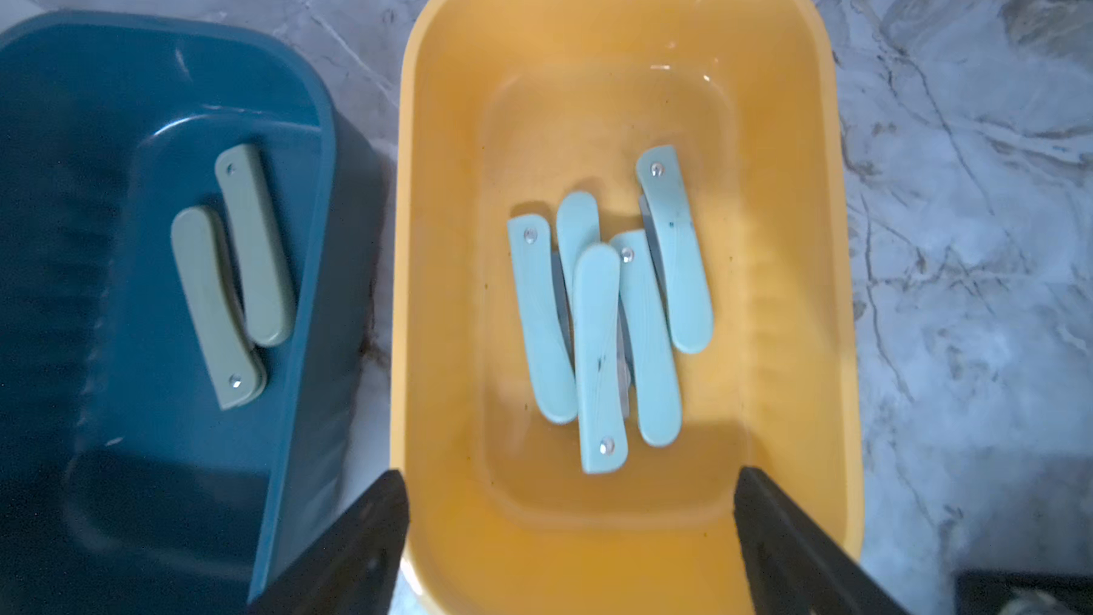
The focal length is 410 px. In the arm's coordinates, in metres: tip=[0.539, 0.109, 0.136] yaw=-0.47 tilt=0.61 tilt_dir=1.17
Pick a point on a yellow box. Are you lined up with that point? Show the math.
Yellow box: at (580, 54)
Where the gripper would land if it went straight down: (585, 408)
Gap right in the picture ≈ -0.002 m
Gap up in the picture ≈ 0.165 m
Picture right, in the arm's axes = (cos(yaw), sin(yaw)) = (cos(-0.47), sin(-0.47)) = (0.892, -0.453)
Picture up, in the arm's axes = (-sin(yaw), cos(yaw)) = (0.453, 0.892)
Move = gap right × picture right + gap up × picture up = -0.002 × (0.892, -0.453) + 0.165 × (0.453, 0.892) = (0.073, 0.148) m
Goal = tip + move = (0.539, 0.109) + (0.073, 0.148) = (0.612, 0.257) m
Distance to move = √(0.073² + 0.148²) = 0.165 m
Lined up (within 0.02 m)? 0.165 ≥ 0.02, so no
